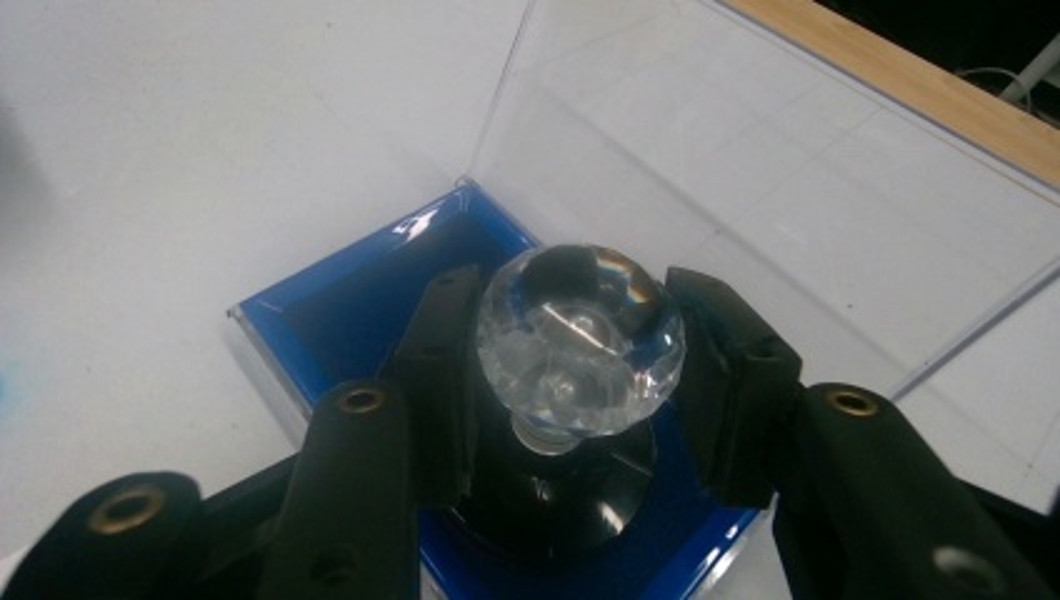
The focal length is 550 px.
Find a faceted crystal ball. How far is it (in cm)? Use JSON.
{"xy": [578, 336], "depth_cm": 8.3}
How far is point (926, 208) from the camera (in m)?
0.232
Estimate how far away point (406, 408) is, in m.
0.071
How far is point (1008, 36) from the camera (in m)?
1.256
